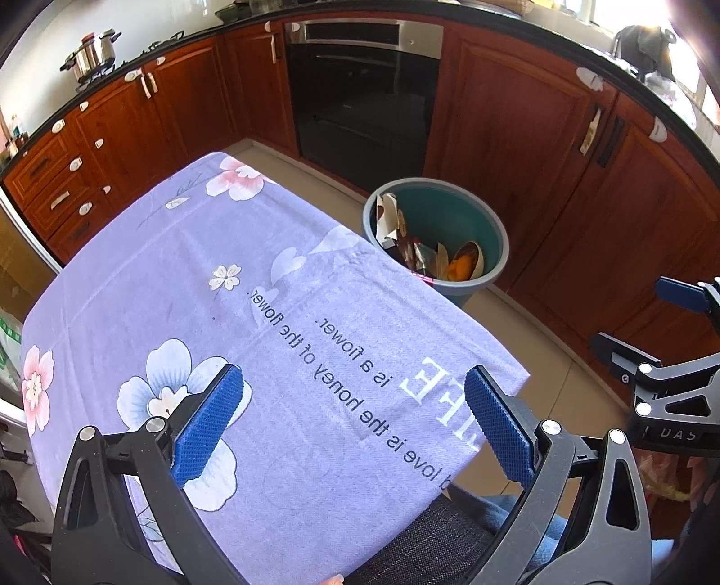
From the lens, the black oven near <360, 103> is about 675 millimetres away.
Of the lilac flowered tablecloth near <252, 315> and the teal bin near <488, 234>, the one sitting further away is the teal bin.
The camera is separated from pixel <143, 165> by 942 millimetres.
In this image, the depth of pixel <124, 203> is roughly 971 millimetres.
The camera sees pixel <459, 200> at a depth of 462 millimetres.
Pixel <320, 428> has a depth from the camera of 201 millimetres.
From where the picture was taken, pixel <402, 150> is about 703 millimetres away.
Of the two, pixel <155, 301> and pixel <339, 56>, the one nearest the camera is pixel <155, 301>.
